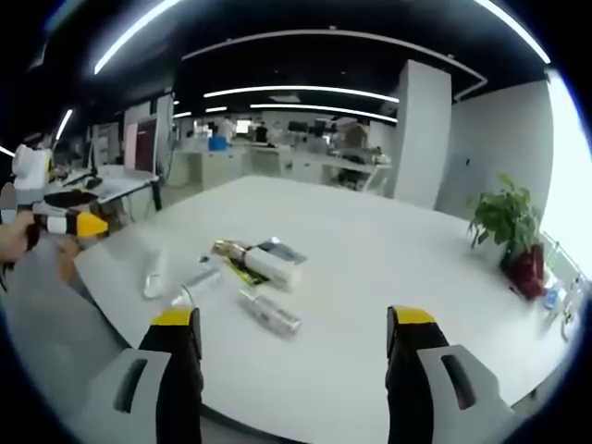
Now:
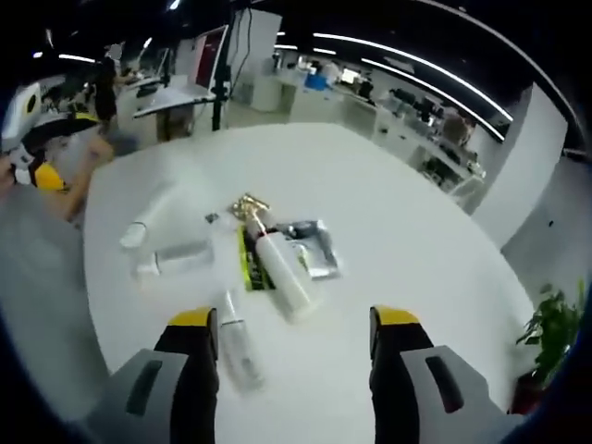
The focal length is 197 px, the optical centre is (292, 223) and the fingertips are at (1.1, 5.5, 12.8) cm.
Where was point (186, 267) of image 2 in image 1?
[207, 288]
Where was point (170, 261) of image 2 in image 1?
[196, 286]
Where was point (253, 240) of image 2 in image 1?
[241, 260]
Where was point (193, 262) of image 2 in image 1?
[212, 281]
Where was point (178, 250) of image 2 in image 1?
[196, 279]
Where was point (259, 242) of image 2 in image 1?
[246, 258]
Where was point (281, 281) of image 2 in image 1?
[272, 270]
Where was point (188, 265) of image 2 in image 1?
[210, 285]
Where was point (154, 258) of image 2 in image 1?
[183, 288]
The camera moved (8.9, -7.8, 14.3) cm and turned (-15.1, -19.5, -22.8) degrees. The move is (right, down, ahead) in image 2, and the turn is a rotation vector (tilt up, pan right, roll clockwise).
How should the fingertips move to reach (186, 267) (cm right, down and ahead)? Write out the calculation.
Same point in image 1: (207, 288)
Lens distortion: noticeable, but triangulation still works here
Corrected for the turn = (207, 288) rotated by (15.1, 19.5, 22.8) degrees = (273, 211)
Parallax in x = 273 - 186 = 87 px
Pixels from centre = 273 - 292 = -19 px
Depth = (focal length * move right - pixels from centre * move ahead) / parallax = (197 * 8.9 - (-19) * 14.3) / 87 = (1753.3 - (-271.7)) / 87 = 2025 / 87 = 23.3 cm
Right of the camera: about -14.3 cm
Down from the camera: about 5.9 cm
From the fingertips = (right, down, depth) - fingertips = (-14.3, 5.9, 23.3) - (1.1, 5.5, 12.8) = (-15.4, 0.4, 10.5) cm
Between the fingers? no
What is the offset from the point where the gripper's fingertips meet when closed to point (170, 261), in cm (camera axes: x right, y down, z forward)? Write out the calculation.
Same point in image 1: (196, 286)
Lens distortion: noticeable, but triangulation still works here
Corrected for the turn = (196, 286) rotated by (15.1, 19.5, 22.8) degrees = (265, 205)
Parallax in x = 265 - 170 = 95 px
Pixels from centre = 265 - 292 = -27 px
Depth = (focal length * move right - pixels from centre * move ahead) / parallax = (197 * 8.9 - (-27) * 14.3) / 95 = (1753.3 - (-386.1)) / 95 = 2139.4 / 95 = 22.5 cm
Right of the camera: about -16.3 cm
Down from the camera: about 5.1 cm
From the fingertips = (right, down, depth) - fingertips = (-16.3, 5.1, 22.5) - (1.1, 5.5, 12.8) = (-17.4, -0.4, 9.7) cm
Between the fingers? no
